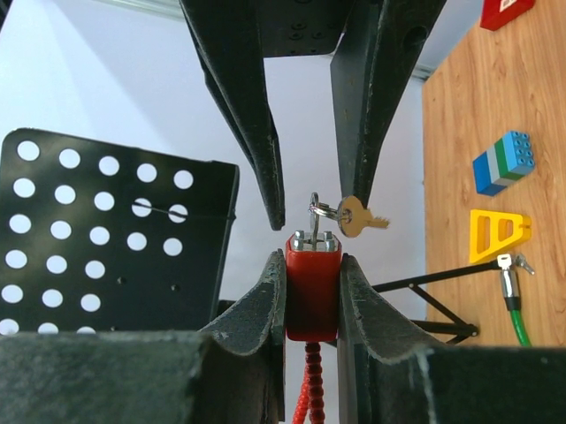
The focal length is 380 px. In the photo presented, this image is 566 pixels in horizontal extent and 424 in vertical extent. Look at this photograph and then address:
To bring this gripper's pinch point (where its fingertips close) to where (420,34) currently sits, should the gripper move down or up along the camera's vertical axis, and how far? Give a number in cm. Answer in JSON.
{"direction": "up", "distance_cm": 7.4}

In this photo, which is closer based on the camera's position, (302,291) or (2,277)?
(302,291)

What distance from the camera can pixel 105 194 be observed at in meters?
0.474

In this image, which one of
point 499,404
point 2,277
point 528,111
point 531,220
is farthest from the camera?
point 528,111

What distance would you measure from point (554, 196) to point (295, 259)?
52.2 cm

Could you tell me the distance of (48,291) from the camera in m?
0.485

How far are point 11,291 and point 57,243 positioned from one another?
0.079 meters

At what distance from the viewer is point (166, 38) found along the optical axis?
887 mm

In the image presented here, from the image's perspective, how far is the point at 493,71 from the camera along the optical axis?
662 mm

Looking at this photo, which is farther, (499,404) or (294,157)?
(294,157)

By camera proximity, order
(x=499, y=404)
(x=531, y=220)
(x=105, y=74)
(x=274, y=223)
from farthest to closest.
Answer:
1. (x=105, y=74)
2. (x=531, y=220)
3. (x=274, y=223)
4. (x=499, y=404)

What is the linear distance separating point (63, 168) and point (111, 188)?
5.6 centimetres

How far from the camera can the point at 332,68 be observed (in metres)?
0.168

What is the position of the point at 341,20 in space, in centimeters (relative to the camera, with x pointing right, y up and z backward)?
(2.2, 7.2, -14.3)

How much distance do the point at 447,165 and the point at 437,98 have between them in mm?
189

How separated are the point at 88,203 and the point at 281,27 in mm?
405

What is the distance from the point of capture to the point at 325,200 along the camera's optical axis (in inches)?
33.03

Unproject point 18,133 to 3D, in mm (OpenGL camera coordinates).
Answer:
(-295, 88, -457)

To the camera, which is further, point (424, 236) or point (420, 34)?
point (424, 236)

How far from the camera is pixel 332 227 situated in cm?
82.3

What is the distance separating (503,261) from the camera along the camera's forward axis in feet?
1.768

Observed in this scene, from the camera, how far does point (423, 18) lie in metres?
0.110

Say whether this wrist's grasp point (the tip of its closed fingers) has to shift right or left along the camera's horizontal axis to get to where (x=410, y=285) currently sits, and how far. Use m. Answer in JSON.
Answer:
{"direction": "right", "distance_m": 0.177}

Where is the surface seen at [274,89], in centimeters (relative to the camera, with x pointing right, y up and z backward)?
(-1.7, 28.6, -90.2)

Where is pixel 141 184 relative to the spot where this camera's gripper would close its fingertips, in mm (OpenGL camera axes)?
(-181, 52, -327)

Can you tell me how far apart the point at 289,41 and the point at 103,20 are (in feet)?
2.922

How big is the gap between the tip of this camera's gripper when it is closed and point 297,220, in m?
0.671
